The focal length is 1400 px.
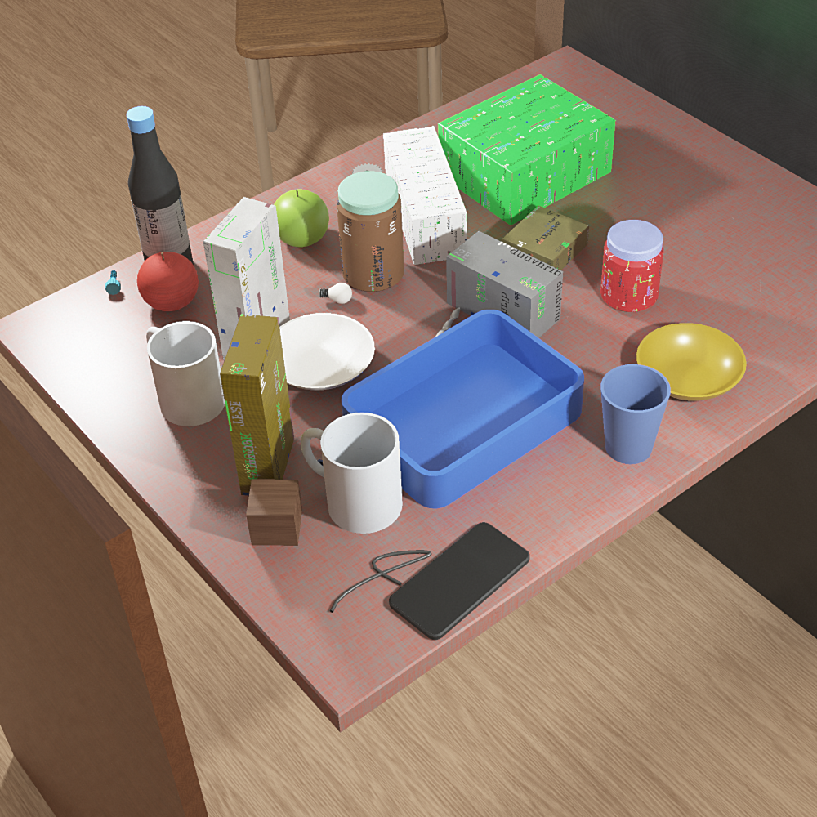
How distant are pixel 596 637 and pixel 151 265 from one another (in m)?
1.077

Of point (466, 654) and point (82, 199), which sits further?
point (82, 199)

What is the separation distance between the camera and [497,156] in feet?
5.837

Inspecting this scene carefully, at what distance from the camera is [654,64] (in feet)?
6.524

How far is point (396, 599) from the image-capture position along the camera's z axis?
54.52 inches

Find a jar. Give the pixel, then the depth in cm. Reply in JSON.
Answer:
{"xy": [631, 265], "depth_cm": 163.1}

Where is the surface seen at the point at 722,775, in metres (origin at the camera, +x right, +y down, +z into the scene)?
(0.487, 0.569, 2.162)

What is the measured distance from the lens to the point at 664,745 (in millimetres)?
2202

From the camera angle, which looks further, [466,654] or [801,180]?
[466,654]

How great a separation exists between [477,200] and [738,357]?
44.3 cm

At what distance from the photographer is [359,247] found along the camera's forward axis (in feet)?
5.495

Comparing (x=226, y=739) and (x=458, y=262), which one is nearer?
(x=458, y=262)

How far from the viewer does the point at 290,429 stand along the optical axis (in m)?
1.531

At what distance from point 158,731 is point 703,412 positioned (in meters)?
0.741

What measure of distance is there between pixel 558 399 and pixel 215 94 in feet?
7.546

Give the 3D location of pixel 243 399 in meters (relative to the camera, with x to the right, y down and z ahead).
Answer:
(-0.165, -0.009, 1.392)

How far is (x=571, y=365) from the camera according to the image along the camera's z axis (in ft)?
5.087

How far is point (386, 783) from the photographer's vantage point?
7.122 ft
